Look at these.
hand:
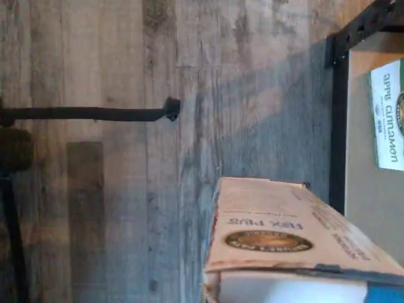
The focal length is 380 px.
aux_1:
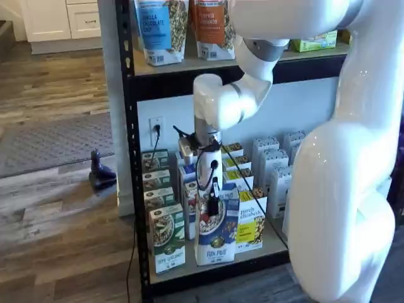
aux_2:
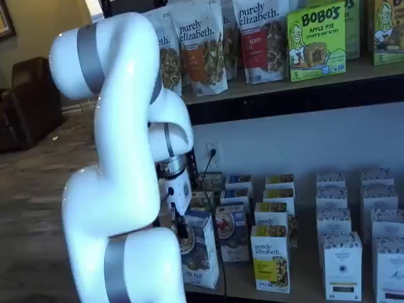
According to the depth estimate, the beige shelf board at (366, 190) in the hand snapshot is 19.5 inches from the camera.
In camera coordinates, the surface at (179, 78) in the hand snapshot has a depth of 22.6 inches.
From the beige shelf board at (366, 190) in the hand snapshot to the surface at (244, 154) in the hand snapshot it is 6.9 inches.
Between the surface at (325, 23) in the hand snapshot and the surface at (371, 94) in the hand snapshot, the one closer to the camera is the surface at (371, 94) in the hand snapshot.
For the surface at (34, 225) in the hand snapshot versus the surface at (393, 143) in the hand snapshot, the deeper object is the surface at (34, 225) in the hand snapshot.
